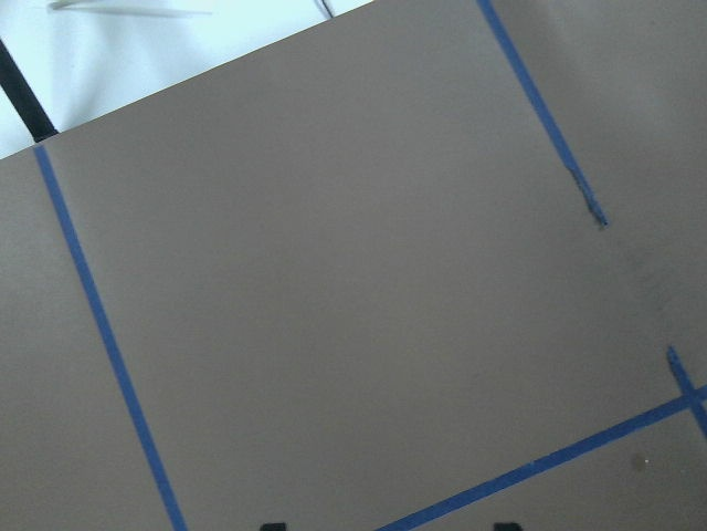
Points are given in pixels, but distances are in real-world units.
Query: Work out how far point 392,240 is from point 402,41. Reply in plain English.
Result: Around 17.1 cm.
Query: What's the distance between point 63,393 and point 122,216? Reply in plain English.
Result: Straight line: 15.0 cm.
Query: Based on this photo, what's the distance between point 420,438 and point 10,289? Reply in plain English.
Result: Approximately 35.5 cm.
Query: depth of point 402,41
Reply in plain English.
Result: Around 43.5 cm.
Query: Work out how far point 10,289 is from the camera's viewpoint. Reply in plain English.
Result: It's about 42.4 cm away.
